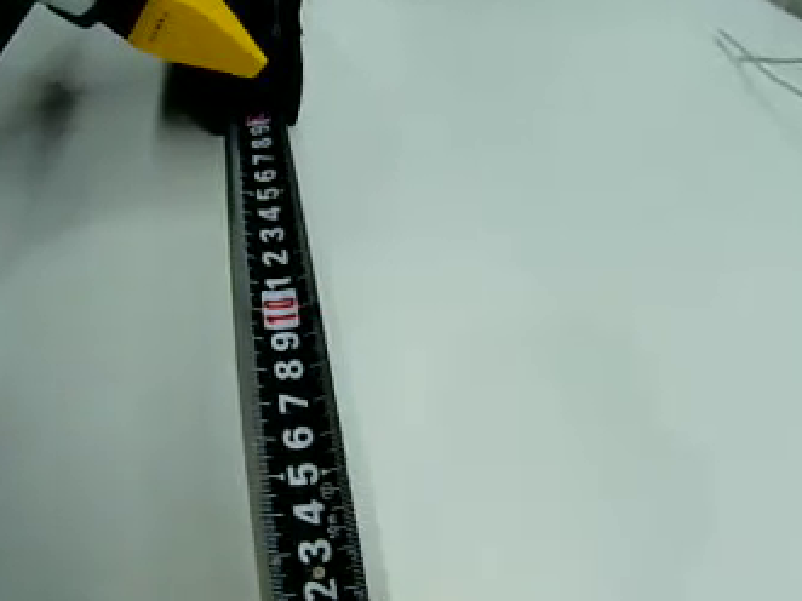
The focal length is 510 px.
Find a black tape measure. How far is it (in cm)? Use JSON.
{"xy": [304, 502], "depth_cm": 12.1}
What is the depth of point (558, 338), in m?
0.149
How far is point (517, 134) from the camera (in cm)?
18.1
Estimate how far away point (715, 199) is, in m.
0.171
